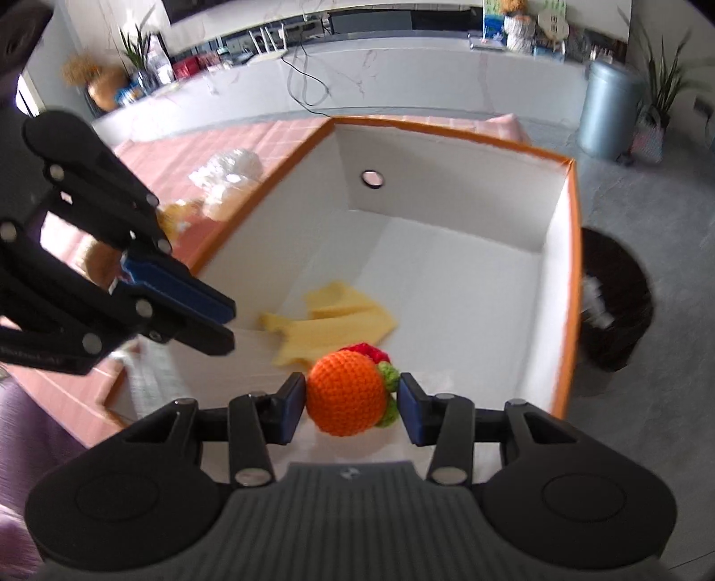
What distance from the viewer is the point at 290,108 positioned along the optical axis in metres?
1.47

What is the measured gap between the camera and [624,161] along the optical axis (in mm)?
966

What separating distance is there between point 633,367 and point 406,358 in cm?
73.6

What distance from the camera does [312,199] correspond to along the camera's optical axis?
288 millimetres

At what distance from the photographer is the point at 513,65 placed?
1004mm

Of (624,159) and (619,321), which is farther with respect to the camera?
(624,159)

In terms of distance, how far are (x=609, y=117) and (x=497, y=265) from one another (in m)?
1.21

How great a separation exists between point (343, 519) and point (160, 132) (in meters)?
2.39

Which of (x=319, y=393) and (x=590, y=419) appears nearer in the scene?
(x=319, y=393)

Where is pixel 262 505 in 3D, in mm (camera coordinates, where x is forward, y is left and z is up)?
(51, 17, -37)

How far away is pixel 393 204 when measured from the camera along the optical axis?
32.8 centimetres

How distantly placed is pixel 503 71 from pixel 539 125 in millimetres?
295

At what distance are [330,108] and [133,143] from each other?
1.01 m

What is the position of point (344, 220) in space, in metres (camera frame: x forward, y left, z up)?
(0.349, 0.010, 0.086)

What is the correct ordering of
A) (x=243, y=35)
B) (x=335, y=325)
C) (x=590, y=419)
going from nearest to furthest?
1. (x=335, y=325)
2. (x=590, y=419)
3. (x=243, y=35)

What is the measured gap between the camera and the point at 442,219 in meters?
0.32

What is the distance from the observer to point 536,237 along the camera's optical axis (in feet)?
0.89

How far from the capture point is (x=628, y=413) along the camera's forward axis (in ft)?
1.77

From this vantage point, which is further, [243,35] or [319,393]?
[243,35]

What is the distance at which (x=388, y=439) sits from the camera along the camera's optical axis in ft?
0.73

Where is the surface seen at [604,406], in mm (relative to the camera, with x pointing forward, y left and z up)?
(579, -578, -243)

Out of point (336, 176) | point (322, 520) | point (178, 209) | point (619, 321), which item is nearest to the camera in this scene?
point (322, 520)

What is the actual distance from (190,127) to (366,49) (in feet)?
3.88
